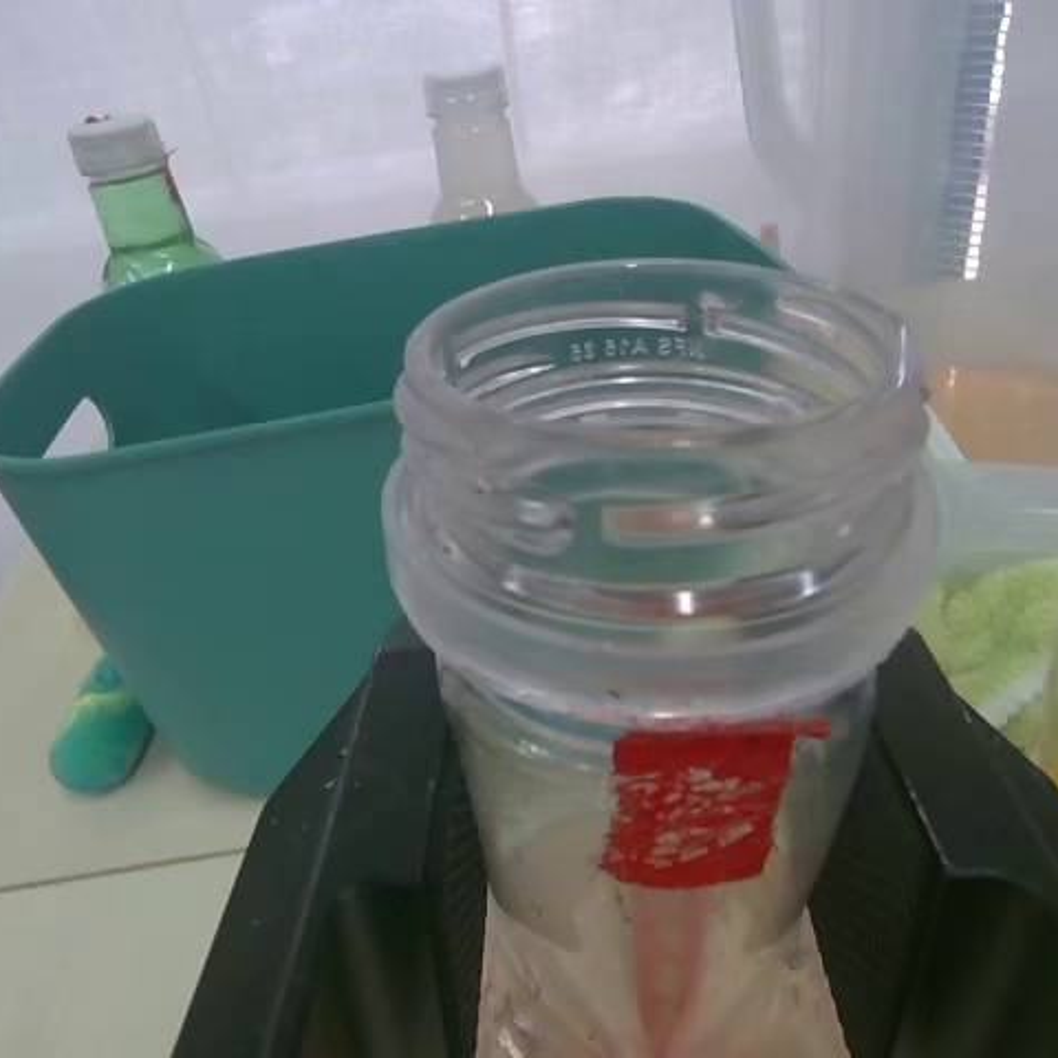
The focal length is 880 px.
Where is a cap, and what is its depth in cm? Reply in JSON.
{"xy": [115, 148], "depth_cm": 40.2}
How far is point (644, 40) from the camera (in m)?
0.548
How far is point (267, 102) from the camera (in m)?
0.563
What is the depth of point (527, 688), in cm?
6.0
